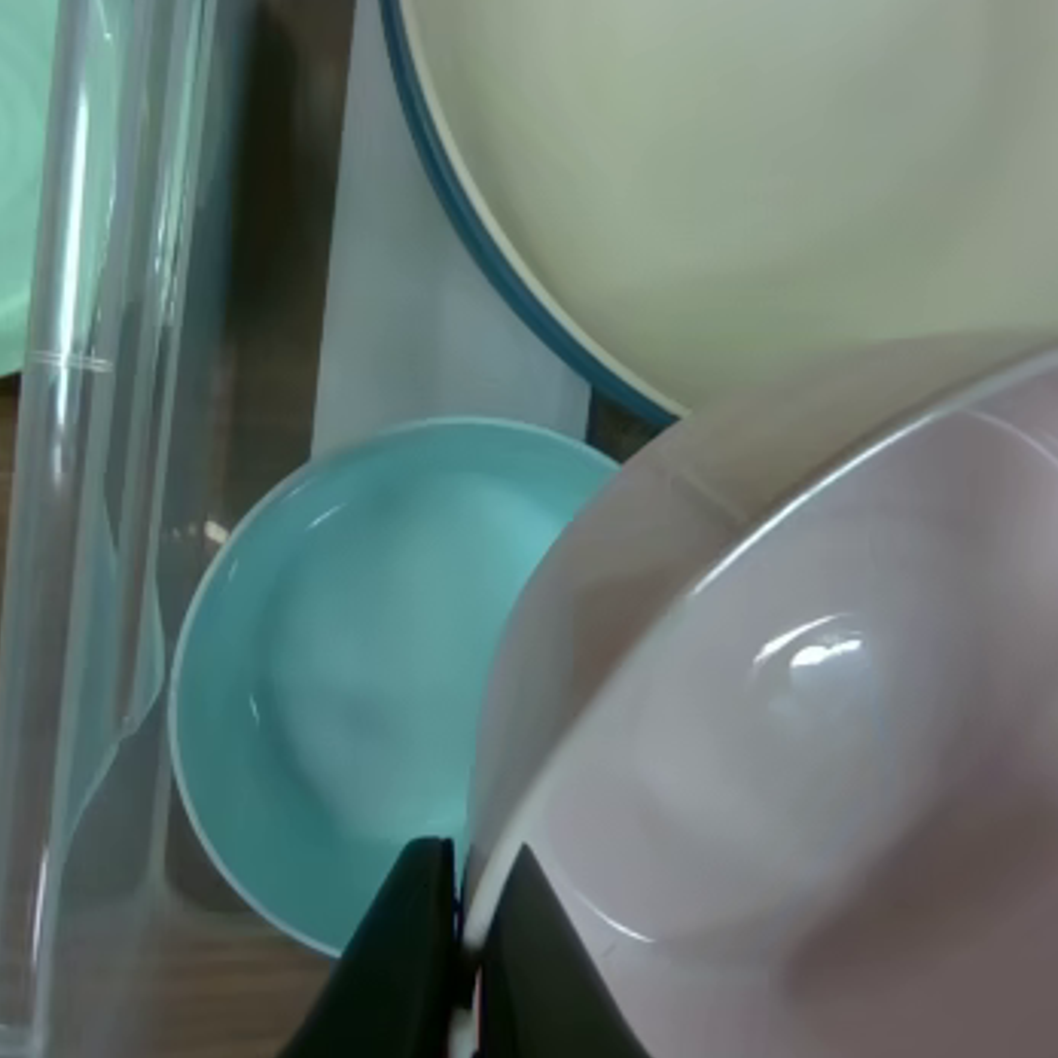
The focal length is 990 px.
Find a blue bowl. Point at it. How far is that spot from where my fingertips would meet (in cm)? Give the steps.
Where the fingertips would meet: pixel (466, 886), depth ~ 9.5 cm
Blue bowl: pixel (376, 562), depth ~ 24.9 cm
Forward = object depth - fingertip depth = 24.9 - 9.5 = 15.4 cm
Right of the fingertips ~ -2.4 cm
Down from the fingertips ~ -2.7 cm
Straight-line distance = sqrt(forward**2 + right**2 + down**2) = sqrt(15.4**2 + (-2.4)**2 + (-2.7)**2) = 15.8 cm
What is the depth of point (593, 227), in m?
0.229
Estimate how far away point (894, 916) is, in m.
0.149
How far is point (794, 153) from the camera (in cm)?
24.0
